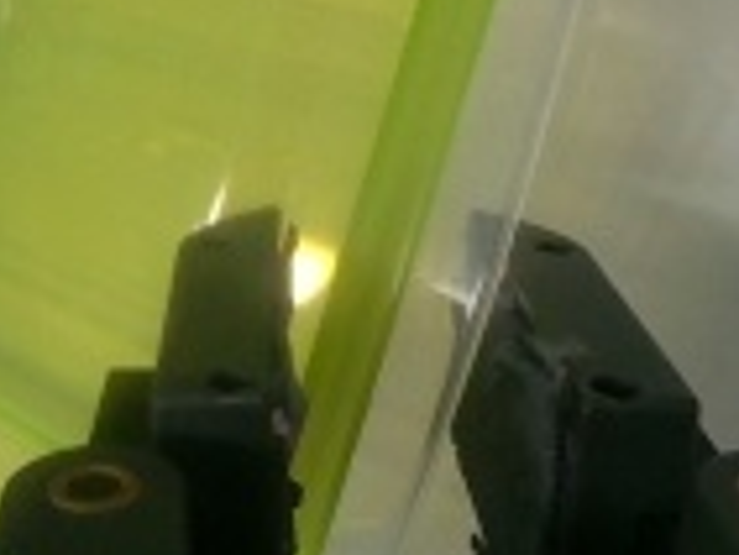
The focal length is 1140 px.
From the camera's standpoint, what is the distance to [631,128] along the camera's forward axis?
0.150m

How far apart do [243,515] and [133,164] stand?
0.089 m

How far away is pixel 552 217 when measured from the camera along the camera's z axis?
0.151 m

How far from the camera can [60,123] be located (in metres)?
0.161

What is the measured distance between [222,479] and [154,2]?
93 mm

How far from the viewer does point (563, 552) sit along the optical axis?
7.9 centimetres

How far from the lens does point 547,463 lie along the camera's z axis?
0.260 ft

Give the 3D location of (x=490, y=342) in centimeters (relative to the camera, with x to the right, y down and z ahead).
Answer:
(0.9, 0.5, 9.3)

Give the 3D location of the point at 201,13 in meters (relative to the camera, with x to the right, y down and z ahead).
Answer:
(-0.022, -0.034, 0.146)

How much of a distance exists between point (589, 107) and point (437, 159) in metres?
0.068

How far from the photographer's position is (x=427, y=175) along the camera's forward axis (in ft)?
0.297

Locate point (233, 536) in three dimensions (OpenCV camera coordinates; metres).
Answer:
(-0.009, 0.017, 0.076)

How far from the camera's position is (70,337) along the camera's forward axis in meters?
0.163

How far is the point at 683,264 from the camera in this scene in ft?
0.468

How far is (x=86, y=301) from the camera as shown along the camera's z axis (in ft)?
0.529
